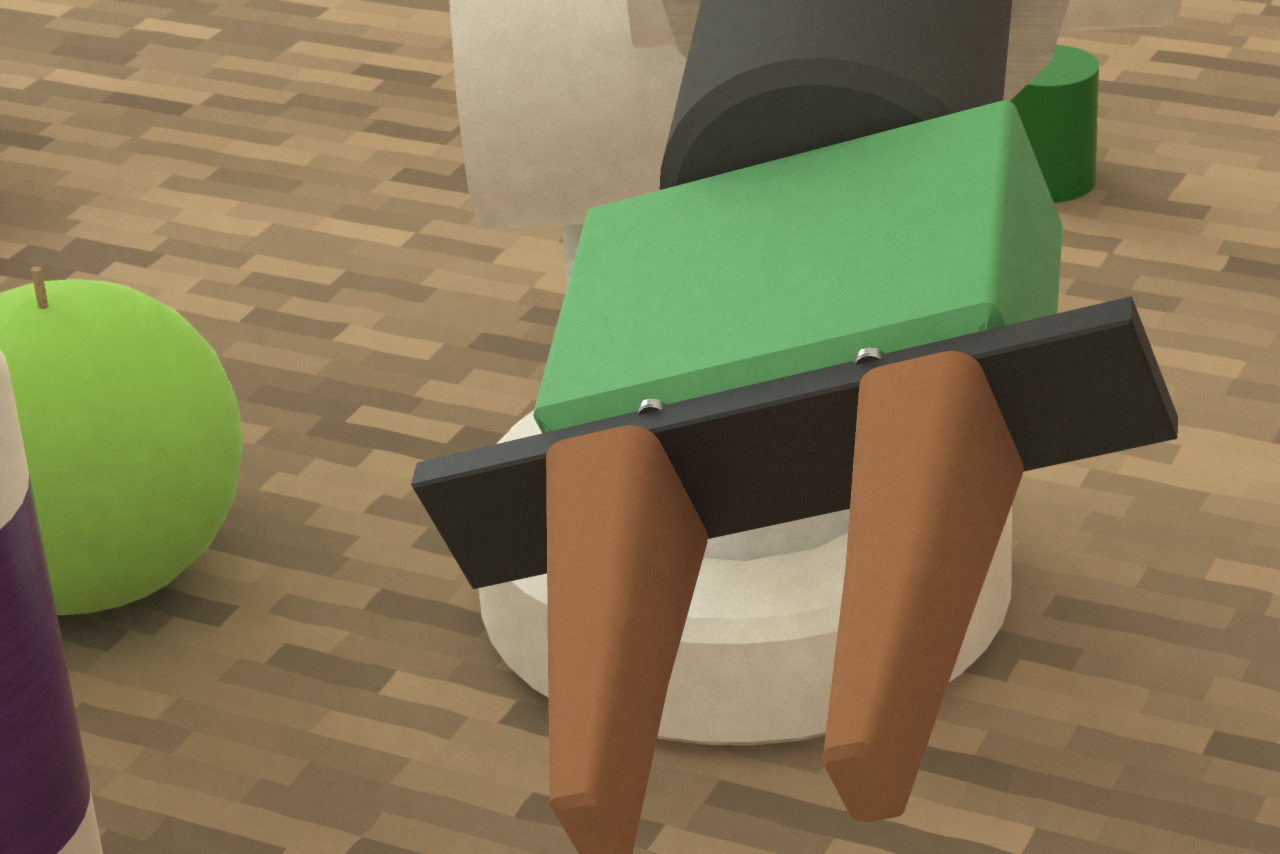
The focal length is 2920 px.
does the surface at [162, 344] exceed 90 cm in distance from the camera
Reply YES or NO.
NO

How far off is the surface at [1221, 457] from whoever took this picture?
75.2 cm

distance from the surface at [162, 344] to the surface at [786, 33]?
27.1 cm

